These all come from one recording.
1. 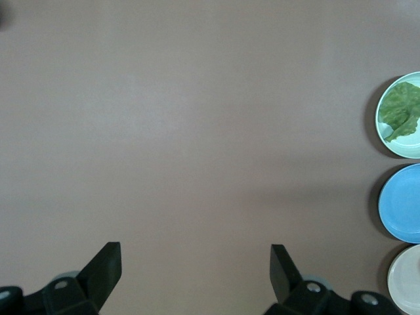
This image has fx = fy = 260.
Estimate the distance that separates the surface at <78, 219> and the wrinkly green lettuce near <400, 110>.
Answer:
83.3 cm
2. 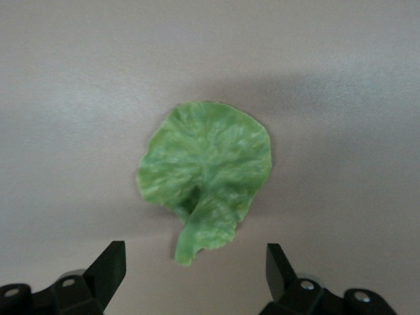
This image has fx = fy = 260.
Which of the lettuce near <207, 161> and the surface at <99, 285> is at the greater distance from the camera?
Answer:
the lettuce near <207, 161>
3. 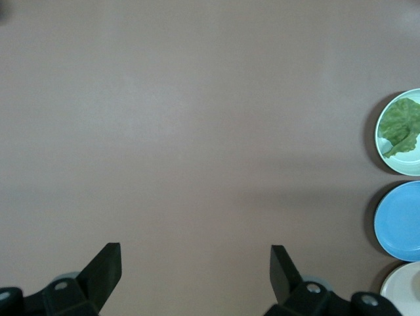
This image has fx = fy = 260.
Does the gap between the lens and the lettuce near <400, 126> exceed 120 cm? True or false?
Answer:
false
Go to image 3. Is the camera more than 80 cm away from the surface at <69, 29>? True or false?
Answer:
false
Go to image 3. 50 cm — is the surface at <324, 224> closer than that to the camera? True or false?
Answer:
false
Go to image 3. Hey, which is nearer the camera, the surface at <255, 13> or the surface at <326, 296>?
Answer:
the surface at <326, 296>
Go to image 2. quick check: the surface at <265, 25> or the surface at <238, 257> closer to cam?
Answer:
the surface at <265, 25>
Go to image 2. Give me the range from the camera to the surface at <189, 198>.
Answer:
23.1 cm
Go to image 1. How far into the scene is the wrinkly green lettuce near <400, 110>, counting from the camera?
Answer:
59.1 cm
